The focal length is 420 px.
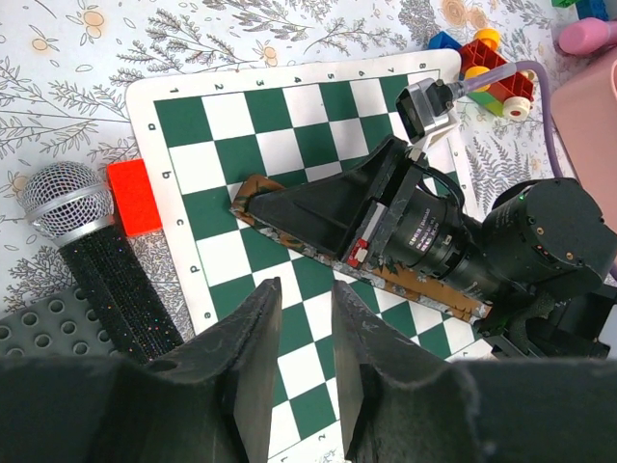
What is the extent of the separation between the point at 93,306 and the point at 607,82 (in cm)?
57.2

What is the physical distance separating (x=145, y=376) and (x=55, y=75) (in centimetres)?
32.1

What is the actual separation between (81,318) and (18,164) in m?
0.110

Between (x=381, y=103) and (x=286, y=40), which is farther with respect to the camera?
(x=381, y=103)

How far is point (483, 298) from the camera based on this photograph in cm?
31.8

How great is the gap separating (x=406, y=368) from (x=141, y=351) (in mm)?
230

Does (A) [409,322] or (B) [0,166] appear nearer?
(B) [0,166]

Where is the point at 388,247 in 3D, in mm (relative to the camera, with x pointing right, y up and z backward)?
(60, -12, -309)

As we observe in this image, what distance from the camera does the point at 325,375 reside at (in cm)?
36.3

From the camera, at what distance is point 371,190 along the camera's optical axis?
300mm

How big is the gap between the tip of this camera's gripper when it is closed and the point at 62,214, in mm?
171

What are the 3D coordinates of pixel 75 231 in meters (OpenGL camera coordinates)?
(-0.139, 0.000, -0.247)

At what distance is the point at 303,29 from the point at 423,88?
139 mm

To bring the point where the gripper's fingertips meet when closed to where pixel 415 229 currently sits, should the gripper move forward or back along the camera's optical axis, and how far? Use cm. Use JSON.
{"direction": "forward", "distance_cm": 15.1}

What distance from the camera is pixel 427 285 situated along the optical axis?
40.3cm

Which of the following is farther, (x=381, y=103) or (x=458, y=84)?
(x=381, y=103)

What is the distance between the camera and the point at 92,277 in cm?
25.3

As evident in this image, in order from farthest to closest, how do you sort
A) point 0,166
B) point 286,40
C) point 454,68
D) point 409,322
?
1. point 454,68
2. point 409,322
3. point 286,40
4. point 0,166

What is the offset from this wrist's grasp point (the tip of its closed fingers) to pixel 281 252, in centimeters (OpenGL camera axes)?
(-2.1, 0.3, -20.5)

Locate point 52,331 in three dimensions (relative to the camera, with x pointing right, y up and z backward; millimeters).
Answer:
(-165, -64, -265)

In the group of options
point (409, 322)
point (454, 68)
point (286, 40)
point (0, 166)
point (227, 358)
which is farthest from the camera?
point (454, 68)

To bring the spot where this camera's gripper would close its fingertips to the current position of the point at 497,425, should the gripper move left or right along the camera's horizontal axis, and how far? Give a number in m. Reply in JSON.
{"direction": "right", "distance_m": 0.016}

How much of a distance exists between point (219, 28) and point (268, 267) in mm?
204

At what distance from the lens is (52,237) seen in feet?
0.814

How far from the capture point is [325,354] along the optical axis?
0.364 metres

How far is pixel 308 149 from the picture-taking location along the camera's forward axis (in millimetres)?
374

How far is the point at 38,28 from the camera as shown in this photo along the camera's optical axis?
11.22 inches
